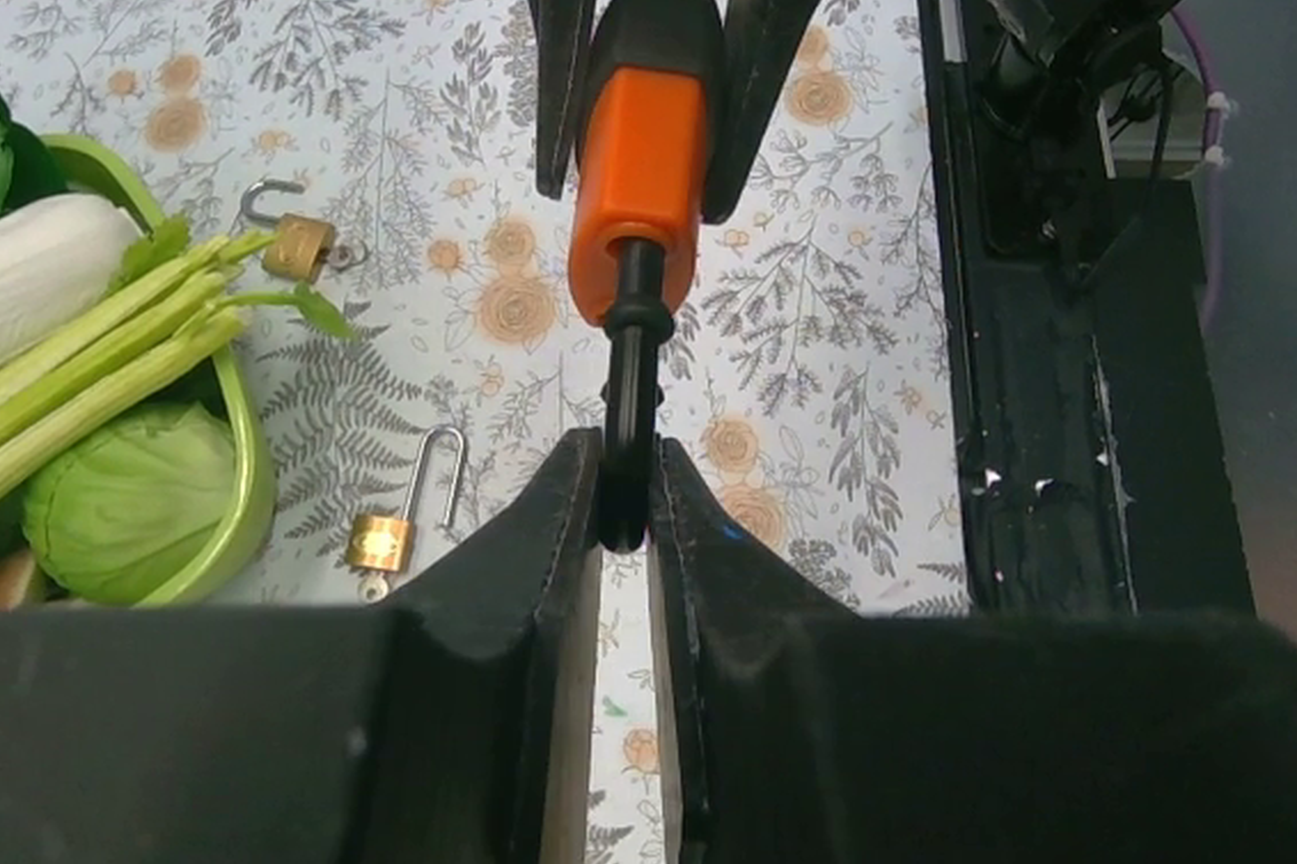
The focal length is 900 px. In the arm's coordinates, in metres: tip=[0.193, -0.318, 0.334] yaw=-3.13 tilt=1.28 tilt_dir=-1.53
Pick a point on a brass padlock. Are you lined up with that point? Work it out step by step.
Brass padlock: at (308, 246)
Spot straight below the gripper: (624, 453)
Error right in the picture ≈ -0.210 m
Error up in the picture ≈ 0.210 m
Picture right, in the arm's axes = (cos(yaw), sin(yaw)) = (cos(-3.13), sin(-3.13)) = (-1.000, -0.012)
Picture up, in the arm's axes = (-sin(yaw), cos(yaw)) = (0.012, -1.000)
Move = error right × picture right + error up × picture up = -0.210 × (-1.000, -0.012) + 0.210 × (0.012, -1.000) = (0.213, -0.207) m
Goal = tip + move = (0.193, -0.318) + (0.213, -0.207) = (0.406, -0.525) m
Length of the move = √(0.213² + (-0.207)²) = 0.297 m
Lined up (within 0.02 m)? 0.297 ≥ 0.02, so no
